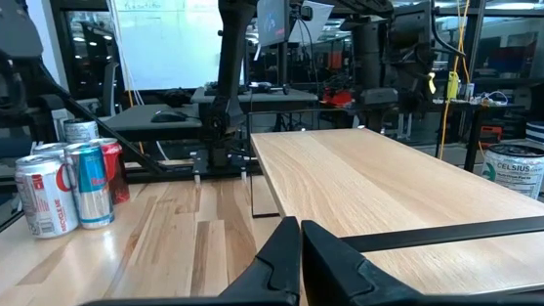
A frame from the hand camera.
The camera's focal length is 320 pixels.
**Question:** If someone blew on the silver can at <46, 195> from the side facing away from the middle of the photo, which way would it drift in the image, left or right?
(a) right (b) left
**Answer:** a

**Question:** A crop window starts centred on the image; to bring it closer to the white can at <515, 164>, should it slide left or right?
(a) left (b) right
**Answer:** b

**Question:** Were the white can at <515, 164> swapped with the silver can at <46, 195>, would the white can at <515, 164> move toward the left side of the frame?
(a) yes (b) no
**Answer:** a

